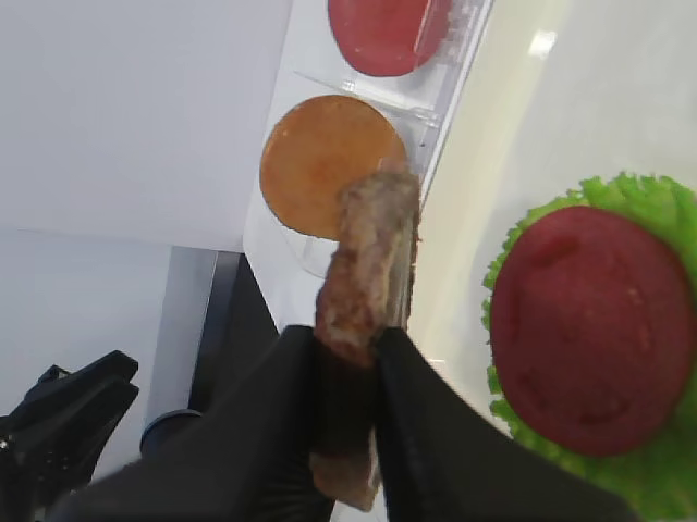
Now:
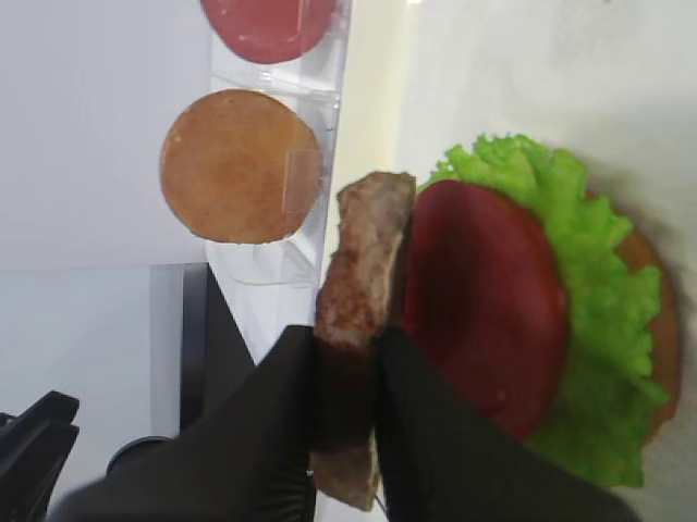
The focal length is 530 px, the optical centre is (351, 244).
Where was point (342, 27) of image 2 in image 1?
[451, 53]
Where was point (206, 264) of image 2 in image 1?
[240, 255]
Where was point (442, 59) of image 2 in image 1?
[566, 98]
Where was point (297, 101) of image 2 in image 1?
[396, 115]
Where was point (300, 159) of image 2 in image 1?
[389, 168]
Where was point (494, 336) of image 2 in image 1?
[617, 350]
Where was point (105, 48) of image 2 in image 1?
[183, 35]
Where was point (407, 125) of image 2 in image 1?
[516, 152]
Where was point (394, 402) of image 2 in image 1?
on the gripper
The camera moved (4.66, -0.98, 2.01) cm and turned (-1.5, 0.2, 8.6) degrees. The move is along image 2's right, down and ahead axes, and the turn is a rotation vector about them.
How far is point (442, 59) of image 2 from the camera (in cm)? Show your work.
Same point in image 1: (566, 98)
Lens distortion: small
Without the rotation = (566, 98) rotated by (1.5, -0.2, -8.6) degrees = (540, 53)
Shift in x = 540 − 442 = 98 px
Pixels from centre = 540 − 351 = 189 px
Depth = (focal length × move right − pixels from centre × move ahead) / shift = (530 × 4.66 − 189 × 2.01) / 98 = (2469.8 − 379.89) / 98 = 2089.91 / 98 = 21.3 cm
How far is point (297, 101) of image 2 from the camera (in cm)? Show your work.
Same point in image 1: (396, 115)
Lens distortion: small
Without the rotation = (396, 115) rotated by (1.5, -0.2, -8.6) degrees = (373, 95)
Shift in x = 373 − 297 = 76 px
Pixels from centre = 373 − 351 = 22 px
Depth = (focal length × move right − pixels from centre × move ahead) / shift = (530 × 4.66 − 22 × 2.01) / 76 = (2469.8 − 44.22) / 76 = 2425.58 / 76 = 31.9 cm
